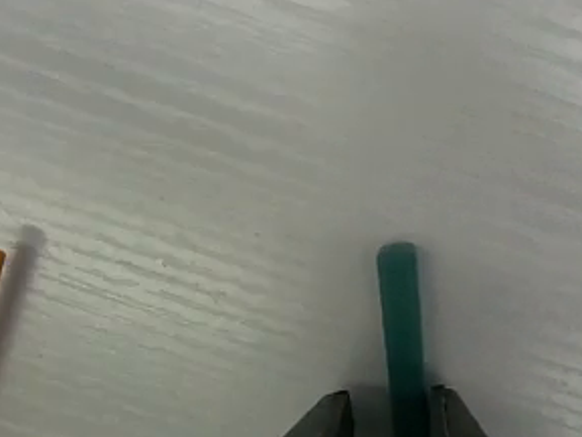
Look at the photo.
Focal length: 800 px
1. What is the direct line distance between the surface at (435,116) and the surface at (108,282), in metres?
0.066
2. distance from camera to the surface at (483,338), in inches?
5.6
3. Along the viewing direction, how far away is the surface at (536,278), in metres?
0.139
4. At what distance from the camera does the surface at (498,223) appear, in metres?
0.138
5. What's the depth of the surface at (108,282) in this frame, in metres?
0.151
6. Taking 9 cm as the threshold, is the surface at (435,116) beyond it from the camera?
yes
